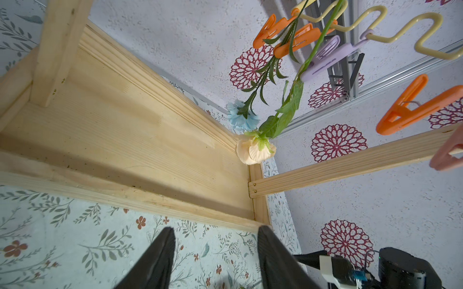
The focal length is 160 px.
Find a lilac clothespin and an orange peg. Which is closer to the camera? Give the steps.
Lilac clothespin: pixel (327, 57), depth ≈ 18.5 cm
Orange peg: pixel (301, 40), depth ≈ 21.1 cm
Compare the depths: 18.5 < 21.1
Answer: lilac clothespin
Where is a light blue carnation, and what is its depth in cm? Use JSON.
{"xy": [245, 124], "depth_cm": 29.7}
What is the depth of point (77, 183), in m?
0.174
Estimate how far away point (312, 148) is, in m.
0.812
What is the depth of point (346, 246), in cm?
65.1
